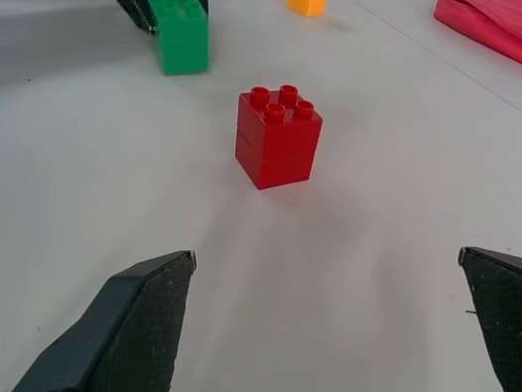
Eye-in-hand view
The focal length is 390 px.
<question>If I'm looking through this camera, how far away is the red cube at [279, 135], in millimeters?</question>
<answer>182mm.</answer>
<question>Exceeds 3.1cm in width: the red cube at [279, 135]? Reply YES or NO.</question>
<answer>YES.</answer>
